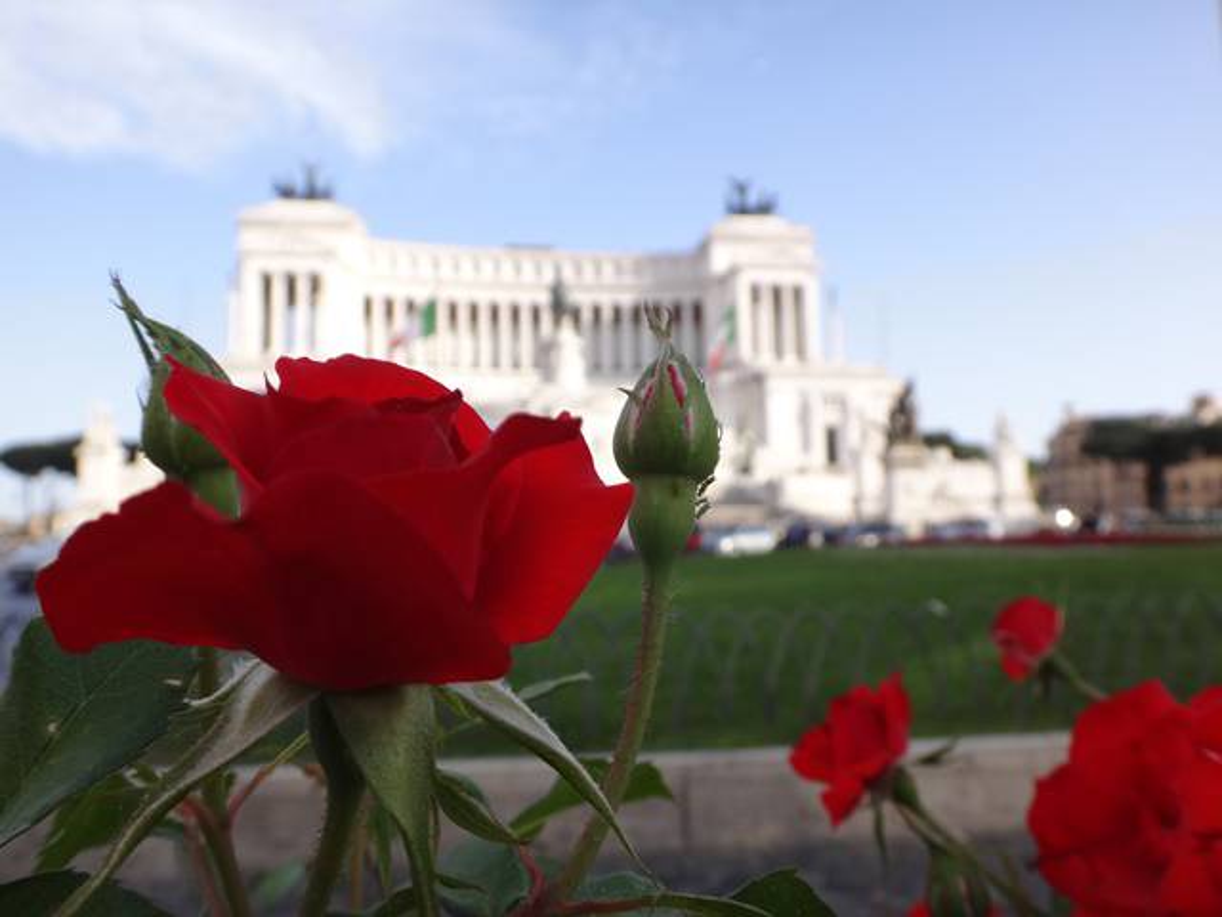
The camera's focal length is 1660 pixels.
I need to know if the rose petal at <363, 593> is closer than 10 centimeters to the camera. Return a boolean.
false

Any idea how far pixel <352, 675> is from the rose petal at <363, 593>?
About 13 millimeters apart.

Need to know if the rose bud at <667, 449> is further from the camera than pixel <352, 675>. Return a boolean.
true

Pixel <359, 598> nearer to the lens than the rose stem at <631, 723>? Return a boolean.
true

